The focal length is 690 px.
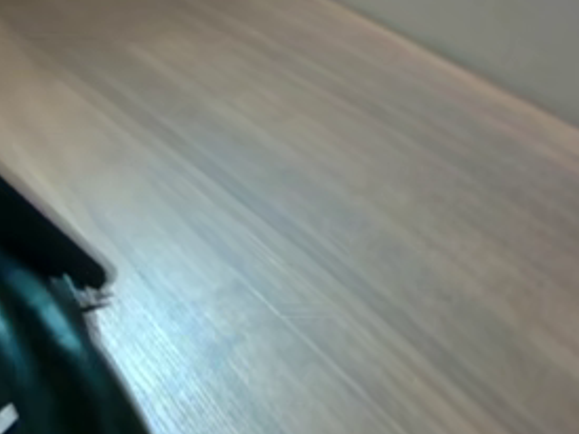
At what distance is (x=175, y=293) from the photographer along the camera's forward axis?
42.7 cm

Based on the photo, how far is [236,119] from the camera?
56.6 cm

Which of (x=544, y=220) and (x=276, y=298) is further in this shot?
(x=544, y=220)

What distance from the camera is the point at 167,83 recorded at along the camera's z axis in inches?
23.89

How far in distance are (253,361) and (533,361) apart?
15.0 cm

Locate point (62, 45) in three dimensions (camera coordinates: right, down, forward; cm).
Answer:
(-22.6, -17.2, 66.3)

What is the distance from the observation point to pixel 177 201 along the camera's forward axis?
1.616 feet

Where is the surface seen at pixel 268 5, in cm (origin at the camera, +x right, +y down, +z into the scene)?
(-2.5, -20.9, 70.7)

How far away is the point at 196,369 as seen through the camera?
1.265 ft

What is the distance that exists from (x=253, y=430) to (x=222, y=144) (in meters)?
0.252

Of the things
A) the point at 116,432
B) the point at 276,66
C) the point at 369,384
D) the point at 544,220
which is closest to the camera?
the point at 116,432

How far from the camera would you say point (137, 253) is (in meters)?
0.452

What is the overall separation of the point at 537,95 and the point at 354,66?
143 mm

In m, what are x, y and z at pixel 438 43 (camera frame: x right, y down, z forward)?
(0.120, -0.145, 0.632)

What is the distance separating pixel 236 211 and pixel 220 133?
94 millimetres

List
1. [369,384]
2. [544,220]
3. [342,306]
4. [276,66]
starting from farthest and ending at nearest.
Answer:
1. [276,66]
2. [544,220]
3. [342,306]
4. [369,384]

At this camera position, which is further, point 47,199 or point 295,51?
point 295,51

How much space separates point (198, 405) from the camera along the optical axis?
36.8cm

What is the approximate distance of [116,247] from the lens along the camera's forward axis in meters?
0.456

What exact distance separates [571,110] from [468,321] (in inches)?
8.61

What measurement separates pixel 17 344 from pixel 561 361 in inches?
14.61

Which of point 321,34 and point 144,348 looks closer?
point 144,348

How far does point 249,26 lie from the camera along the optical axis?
67.9 cm
